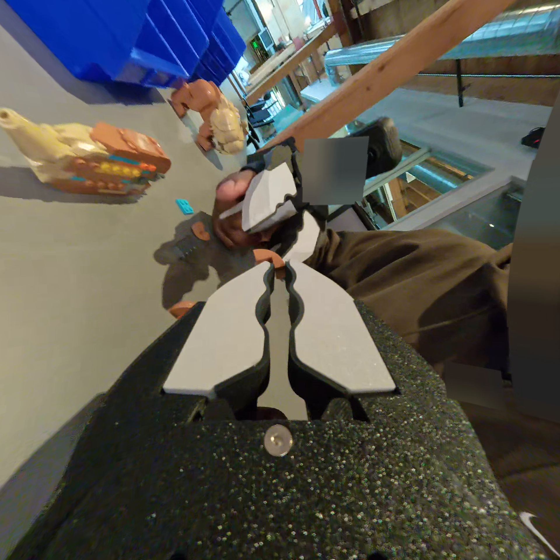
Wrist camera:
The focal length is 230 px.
[INFO] camera range to the teal plate at (x=184, y=206): 9.8 in.
[INFO] the spot at pixel (x=515, y=540) z-depth: 1.6 in.
[INFO] greater camera distance (the grey table at (x=75, y=272), the grey brick at (x=185, y=248)): The grey brick.
[INFO] more remote of the spot at pixel (x=124, y=378) and the spot at pixel (x=224, y=65): The spot at pixel (x=224, y=65).
[INFO] the spot at pixel (x=353, y=124) range from camera: 190.1 in.
